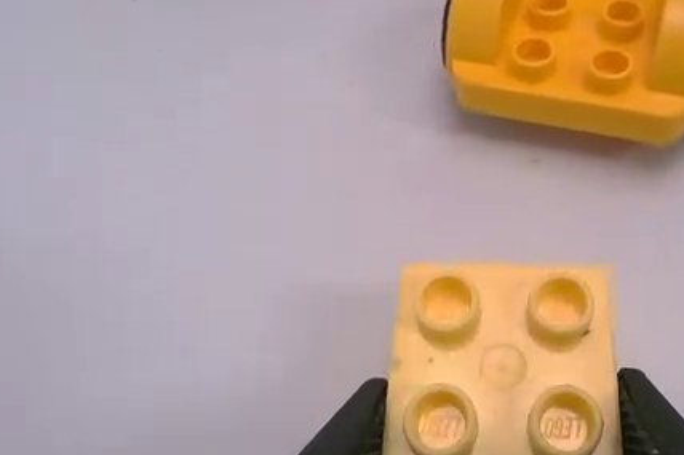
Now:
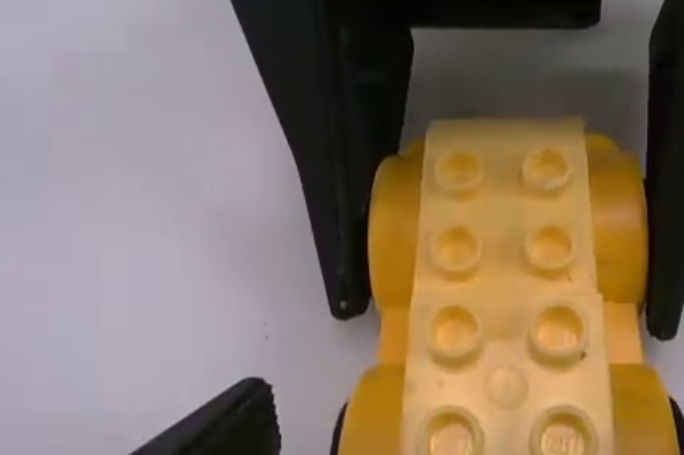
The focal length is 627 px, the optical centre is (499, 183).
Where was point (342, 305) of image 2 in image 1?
moved
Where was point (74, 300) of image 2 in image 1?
out of view
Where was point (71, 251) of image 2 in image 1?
out of view
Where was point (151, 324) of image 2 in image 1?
out of view
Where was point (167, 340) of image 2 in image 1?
out of view
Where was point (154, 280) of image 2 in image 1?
out of view
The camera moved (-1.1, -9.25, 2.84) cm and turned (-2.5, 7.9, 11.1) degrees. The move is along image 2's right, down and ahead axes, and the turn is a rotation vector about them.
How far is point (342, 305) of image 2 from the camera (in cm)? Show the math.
Same point in image 1: it moved, so can't triangulate
Depth ≈ 12.9 cm
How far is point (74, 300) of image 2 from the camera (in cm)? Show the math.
Same point in image 1: out of view, so can't triangulate
Depth ≈ 15.1 cm
